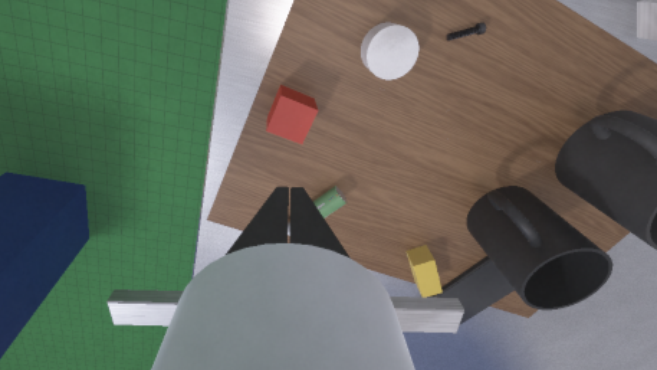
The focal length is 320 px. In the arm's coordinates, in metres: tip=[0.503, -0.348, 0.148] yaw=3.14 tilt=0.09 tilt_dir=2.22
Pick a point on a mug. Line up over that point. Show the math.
Mug: pixel (529, 254)
Going straight down, the gripper lands at: (285, 130)
Offset right in the picture ≈ 0.214 m
Offset up in the picture ≈ -0.094 m
Picture right, in the arm's axes = (cos(yaw), sin(yaw)) = (cos(3.14), sin(3.14)) = (-1.000, 0.002)
Picture up, in the arm's axes = (-sin(yaw), cos(yaw)) = (-0.002, -1.000)
Move = offset right × picture right + offset up × picture up = 0.214 × (-1.000, 0.002) + (-0.094) × (-0.002, -1.000) = (-0.214, 0.094) m
Target = tip + move = (0.503, -0.348) + (-0.214, 0.094) = (0.289, -0.254) m
Distance to move = √((-0.214)² + 0.094²) = 0.234 m
Lined up to begin with (within 0.02 m)? 0.234 ≥ 0.02, so no
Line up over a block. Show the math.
Block: pixel (291, 114)
Going straight down, the gripper lands at: (285, 130)
Offset right in the picture ≈ 0.004 m
Offset up in the picture ≈ 0.014 m
Picture right, in the arm's axes = (cos(yaw), sin(yaw)) = (cos(3.14), sin(3.14)) = (-1.000, 0.002)
Picture up, in the arm's axes = (-sin(yaw), cos(yaw)) = (-0.002, -1.000)
Move = offset right × picture right + offset up × picture up = 0.004 × (-1.000, 0.002) + 0.014 × (-0.002, -1.000) = (-0.004, -0.014) m
Target = tip + move = (0.503, -0.348) + (-0.004, -0.014) = (0.499, -0.362) m
Distance to move = √((-0.004)² + (-0.014)²) = 0.015 m
Lined up to begin with (within 0.02 m)? 0.015 < 0.02, so yes
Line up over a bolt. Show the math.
Bolt: pixel (467, 32)
Going straight down, the gripper lands at: (285, 130)
Offset right in the picture ≈ 0.148 m
Offset up in the picture ≈ 0.076 m
Picture right, in the arm's axes = (cos(yaw), sin(yaw)) = (cos(3.14), sin(3.14)) = (-1.000, 0.002)
Picture up, in the arm's axes = (-sin(yaw), cos(yaw)) = (-0.002, -1.000)
Move = offset right × picture right + offset up × picture up = 0.148 × (-1.000, 0.002) + 0.076 × (-0.002, -1.000) = (-0.148, -0.076) m
Target = tip + move = (0.503, -0.348) + (-0.148, -0.076) = (0.355, -0.424) m
Distance to move = √((-0.148)² + (-0.076)²) = 0.166 m
Lined up to begin with (within 0.02 m)? 0.166 ≥ 0.02, so no
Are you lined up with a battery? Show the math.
Battery: pixel (328, 203)
Going straight down, the gripper lands at: (285, 130)
Offset right in the picture ≈ 0.045 m
Offset up in the picture ≈ -0.084 m
Picture right, in the arm's axes = (cos(yaw), sin(yaw)) = (cos(3.14), sin(3.14)) = (-1.000, 0.002)
Picture up, in the arm's axes = (-sin(yaw), cos(yaw)) = (-0.002, -1.000)
Move = offset right × picture right + offset up × picture up = 0.045 × (-1.000, 0.002) + (-0.084) × (-0.002, -1.000) = (-0.045, 0.084) m
Target = tip + move = (0.503, -0.348) + (-0.045, 0.084) = (0.458, -0.264) m
Distance to move = √((-0.045)² + 0.084²) = 0.095 m
Lined up (within 0.02 m)? 0.095 ≥ 0.02, so no
